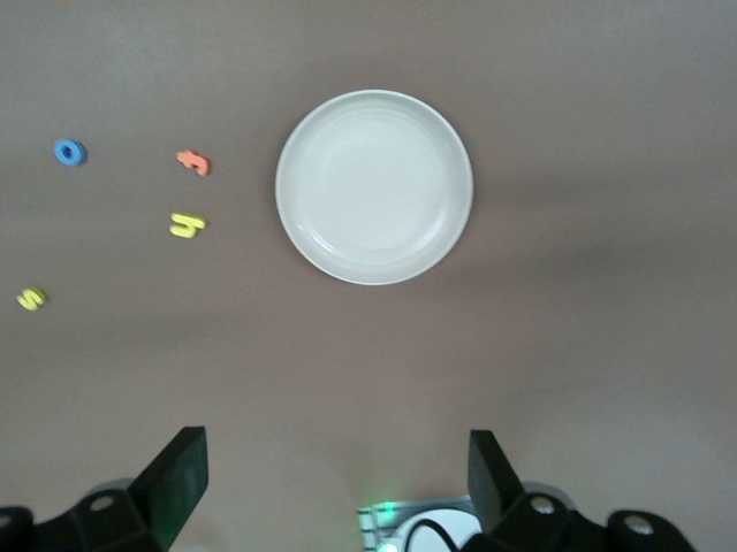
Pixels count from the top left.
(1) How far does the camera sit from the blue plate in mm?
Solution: not in this picture
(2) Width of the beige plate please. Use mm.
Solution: 199 mm
